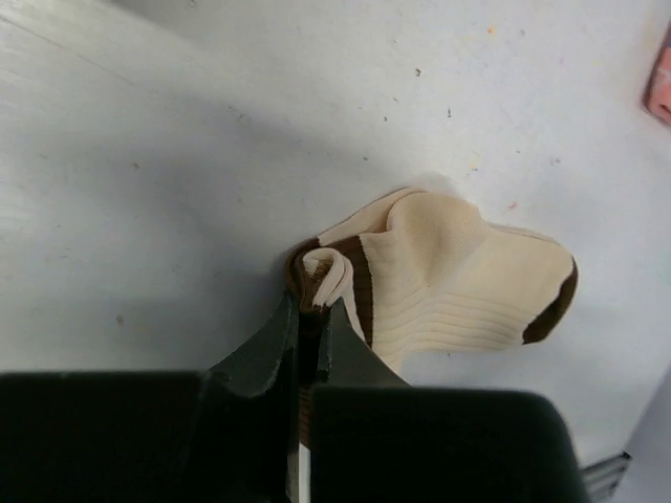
depth reading for the surface at (204, 351) = 15.6 cm
farther from camera (the surface at (133, 240) vs the surface at (315, 165)) = the surface at (315, 165)
the surface at (574, 392) depth from viewpoint = 38.8 cm
